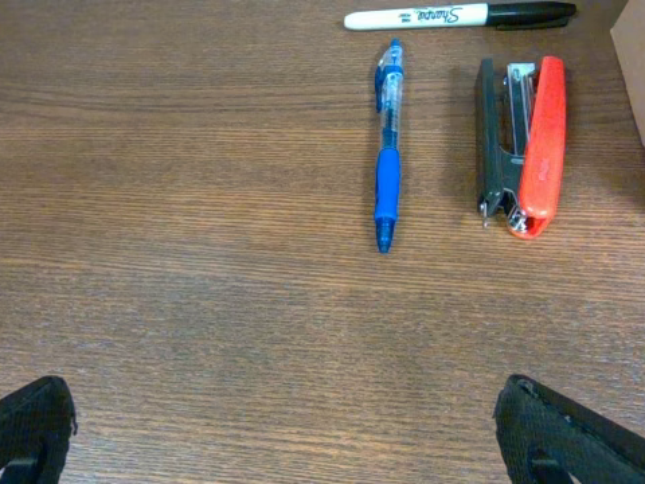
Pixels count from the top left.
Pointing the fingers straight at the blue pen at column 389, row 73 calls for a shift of 0.057 m right and 0.050 m up.
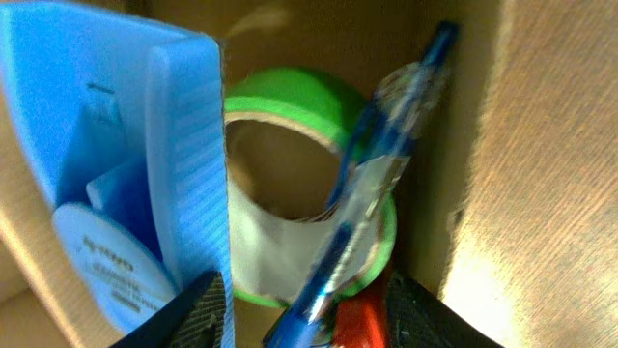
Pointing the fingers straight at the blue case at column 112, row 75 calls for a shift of 0.049 m left and 0.060 m up.
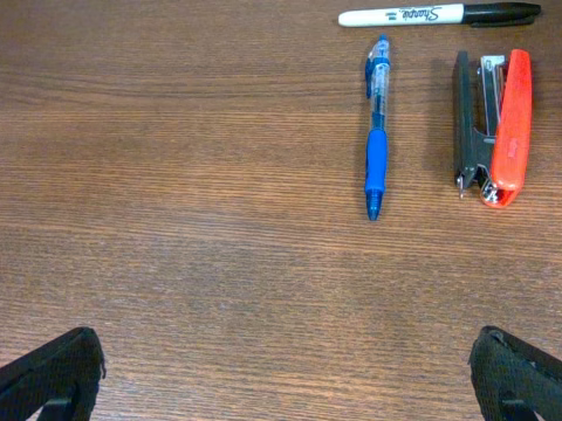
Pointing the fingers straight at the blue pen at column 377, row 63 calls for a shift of 0.057 m right and 0.050 m up.
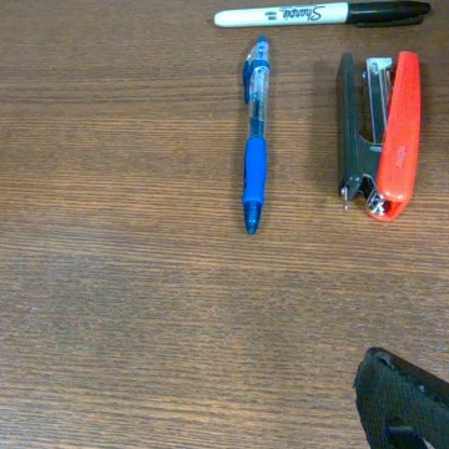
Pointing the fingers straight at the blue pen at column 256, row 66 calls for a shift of 0.057 m right and 0.050 m up.
